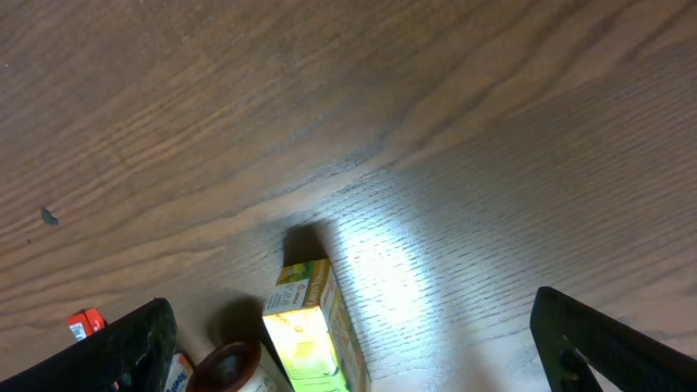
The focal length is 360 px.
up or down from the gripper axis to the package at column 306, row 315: down
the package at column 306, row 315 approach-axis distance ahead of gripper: 0.093 metres
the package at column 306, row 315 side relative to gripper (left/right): left
